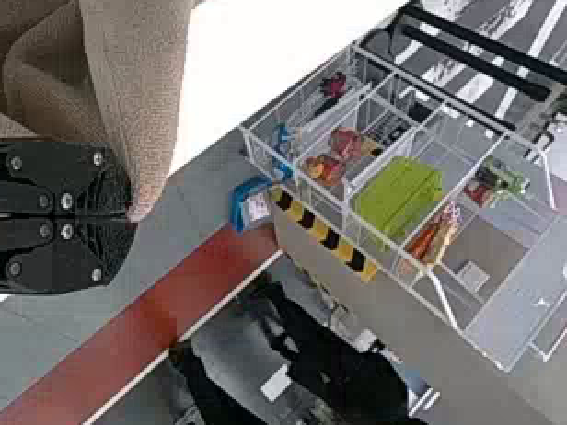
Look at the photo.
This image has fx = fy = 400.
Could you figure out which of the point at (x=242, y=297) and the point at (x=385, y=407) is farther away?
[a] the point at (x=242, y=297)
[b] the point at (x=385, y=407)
[a] the point at (x=242, y=297)
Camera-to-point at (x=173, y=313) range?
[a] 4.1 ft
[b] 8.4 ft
[b] 8.4 ft
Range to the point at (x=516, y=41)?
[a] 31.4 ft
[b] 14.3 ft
[b] 14.3 ft
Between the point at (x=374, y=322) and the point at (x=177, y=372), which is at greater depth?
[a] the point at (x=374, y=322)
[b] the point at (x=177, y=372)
[b] the point at (x=177, y=372)
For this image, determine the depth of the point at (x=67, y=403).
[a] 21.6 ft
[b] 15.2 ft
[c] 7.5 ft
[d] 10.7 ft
[c] 7.5 ft
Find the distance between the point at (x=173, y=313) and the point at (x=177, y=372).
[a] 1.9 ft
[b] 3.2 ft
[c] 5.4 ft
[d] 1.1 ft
[b] 3.2 ft
